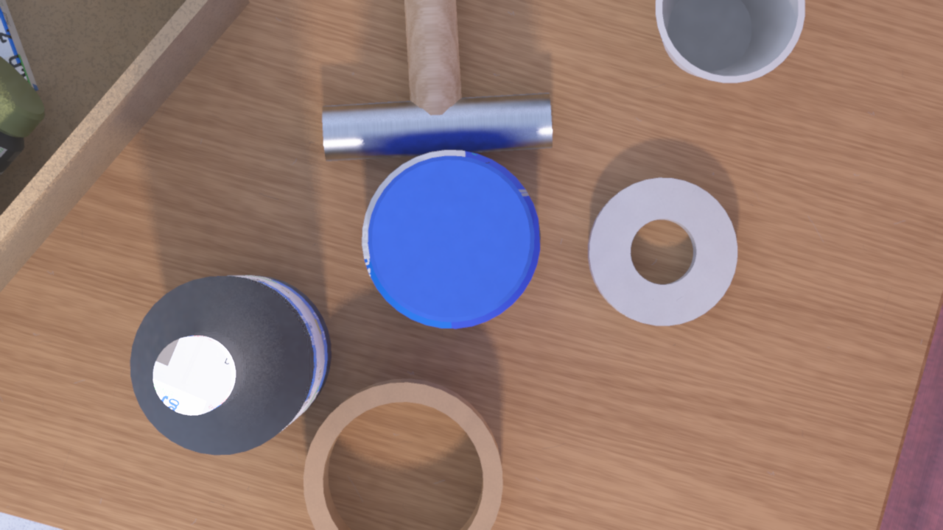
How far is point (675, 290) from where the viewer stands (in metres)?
1.34

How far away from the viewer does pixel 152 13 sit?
1359mm

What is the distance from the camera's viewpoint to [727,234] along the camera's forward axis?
52.85 inches

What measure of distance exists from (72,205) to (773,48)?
0.35m

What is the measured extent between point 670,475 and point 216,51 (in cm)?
30.4

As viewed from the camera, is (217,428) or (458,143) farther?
(458,143)

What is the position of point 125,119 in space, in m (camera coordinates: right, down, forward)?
(-0.161, -0.068, 1.295)

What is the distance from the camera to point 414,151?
4.401 ft

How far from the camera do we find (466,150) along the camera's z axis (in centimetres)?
134.4

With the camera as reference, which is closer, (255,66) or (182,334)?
(182,334)

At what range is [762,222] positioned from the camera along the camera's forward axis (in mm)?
1362

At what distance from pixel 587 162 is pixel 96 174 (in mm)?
239

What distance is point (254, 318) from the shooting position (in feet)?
3.77

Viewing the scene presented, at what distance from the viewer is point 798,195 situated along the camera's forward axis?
1.36 metres

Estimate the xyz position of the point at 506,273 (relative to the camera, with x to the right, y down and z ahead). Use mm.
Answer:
(16, 4, 1262)

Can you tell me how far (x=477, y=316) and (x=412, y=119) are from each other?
12.2cm
